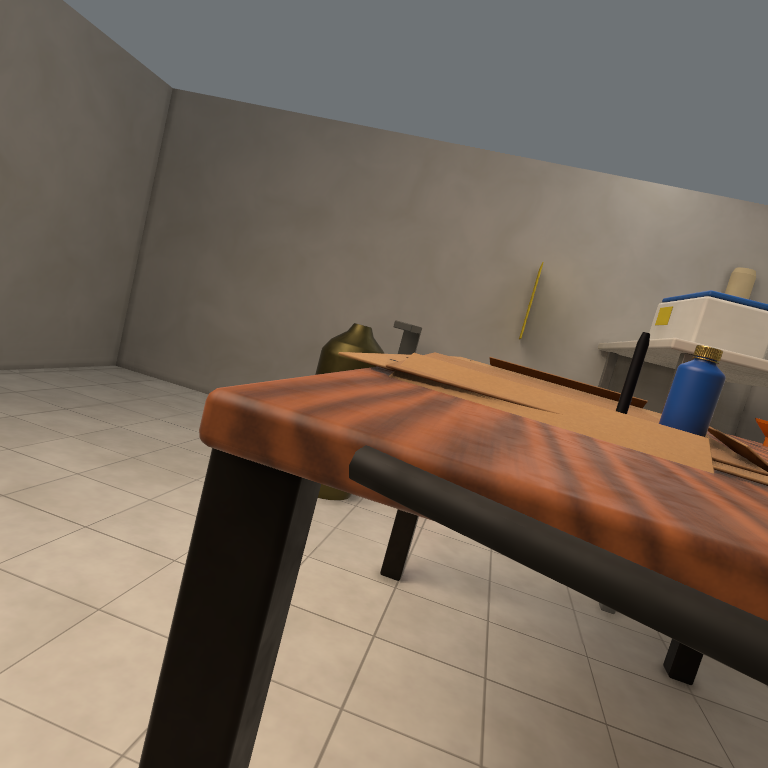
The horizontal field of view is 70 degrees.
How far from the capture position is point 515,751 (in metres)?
1.159

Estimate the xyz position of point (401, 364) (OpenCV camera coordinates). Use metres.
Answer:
(0.023, -0.026, 0.731)

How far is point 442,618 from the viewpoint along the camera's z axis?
1.624 m

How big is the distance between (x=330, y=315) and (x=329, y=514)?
1.688 m

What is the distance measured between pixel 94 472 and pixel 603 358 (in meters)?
2.705

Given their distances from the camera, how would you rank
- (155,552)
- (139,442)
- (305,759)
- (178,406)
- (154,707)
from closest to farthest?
(154,707)
(305,759)
(155,552)
(139,442)
(178,406)

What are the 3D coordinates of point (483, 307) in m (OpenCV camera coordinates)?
(0.612, -0.471, 3.366)

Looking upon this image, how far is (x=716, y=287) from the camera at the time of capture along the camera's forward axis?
3092 millimetres

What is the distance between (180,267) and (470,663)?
3241mm

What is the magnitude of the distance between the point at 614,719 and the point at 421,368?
3.883 feet

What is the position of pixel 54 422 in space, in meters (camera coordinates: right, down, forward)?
(-1.458, 0.170, 2.421)

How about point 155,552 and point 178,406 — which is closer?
point 155,552

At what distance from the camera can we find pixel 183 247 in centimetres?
376.2

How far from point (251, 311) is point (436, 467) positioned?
3534 millimetres

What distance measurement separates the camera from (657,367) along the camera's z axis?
318.1cm

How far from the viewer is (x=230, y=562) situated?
0.387 m

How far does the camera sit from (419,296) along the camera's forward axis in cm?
344.4

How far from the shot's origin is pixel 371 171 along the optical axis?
11.352ft

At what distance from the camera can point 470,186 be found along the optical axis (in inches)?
131.47

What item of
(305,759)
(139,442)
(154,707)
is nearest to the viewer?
(154,707)

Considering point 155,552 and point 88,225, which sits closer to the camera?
point 155,552

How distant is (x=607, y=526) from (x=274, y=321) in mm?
3499

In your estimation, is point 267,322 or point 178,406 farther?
point 267,322
